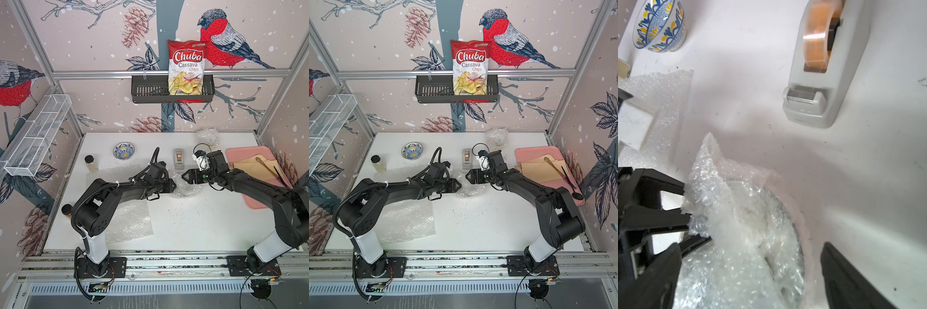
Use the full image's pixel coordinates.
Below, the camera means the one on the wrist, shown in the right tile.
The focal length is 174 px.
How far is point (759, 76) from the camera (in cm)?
23.6
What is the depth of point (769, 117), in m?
0.215
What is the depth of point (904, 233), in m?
0.138
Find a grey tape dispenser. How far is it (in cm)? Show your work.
Location: (818, 80)
Edge pixels: (793, 51), (857, 67)
Apparent size = √((857 - 793)² + (67 - 51)²) = 66 px
Real size ≈ 6.4 cm
Distance from the camera = focal length × real size / apparent size = 174 × 6.4 / 66 = 16.9 cm
